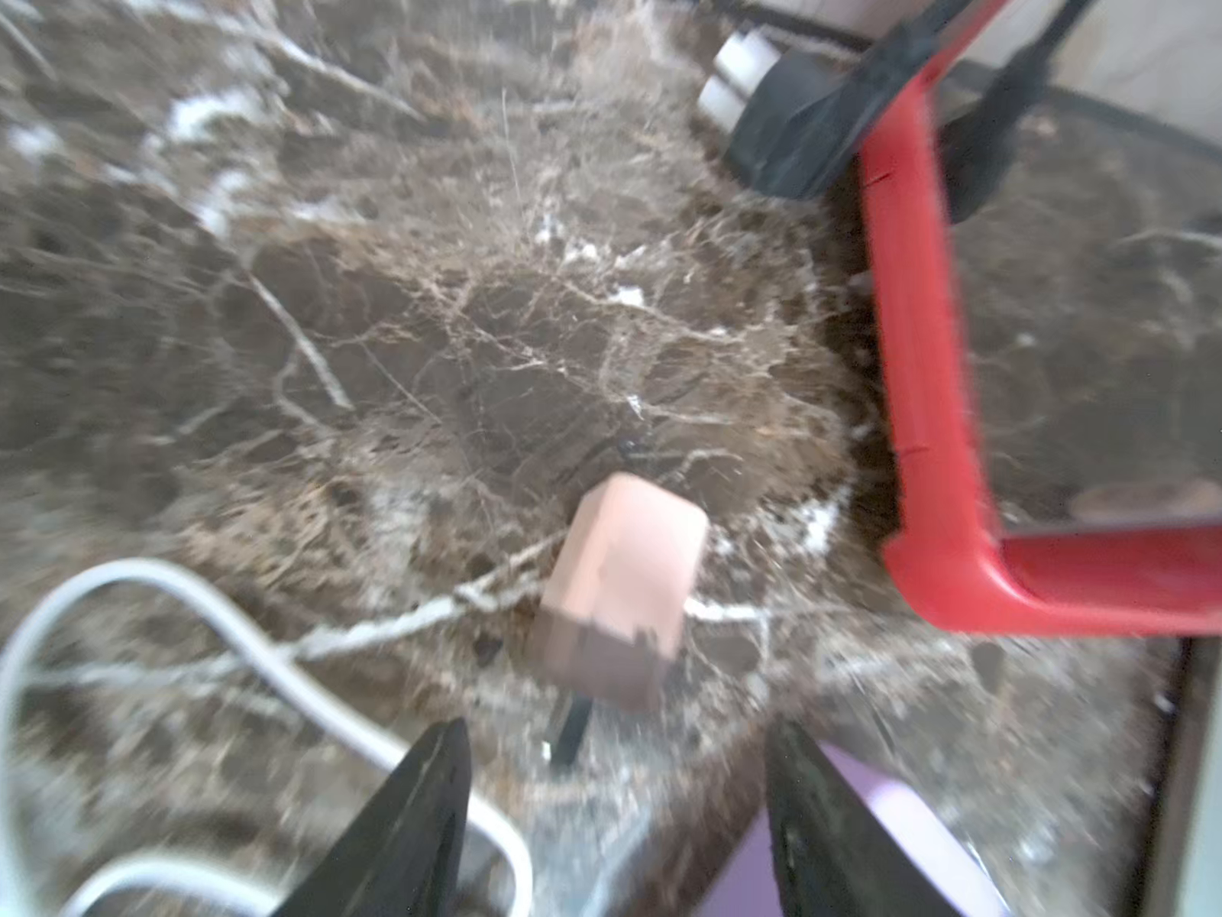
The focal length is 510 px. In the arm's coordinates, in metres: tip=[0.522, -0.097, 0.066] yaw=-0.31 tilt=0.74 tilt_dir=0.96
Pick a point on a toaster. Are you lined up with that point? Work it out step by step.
Toaster: pixel (913, 358)
Where the gripper would land if lowered vertically: (567, 698)
Gap right in the image ≈ 0.097 m
Gap up in the image ≈ 0.090 m
Image right, in the arm's axes = (cos(yaw), sin(yaw)) = (cos(-0.31), sin(-0.31)) = (0.952, -0.305)
Image up, in the arm's axes = (-sin(yaw), cos(yaw)) = (0.305, 0.952)
Move = gap right × image right + gap up × image up = 0.097 × (0.952, -0.305) + 0.090 × (0.305, 0.952) = (0.120, 0.056) m
New position = tip + move = (0.522, -0.097) + (0.120, 0.056) = (0.642, -0.041) m
Length of the move = √(0.120² + 0.056²) = 0.132 m
Lined up (within 0.02 m)? 0.132 ≥ 0.02, so no
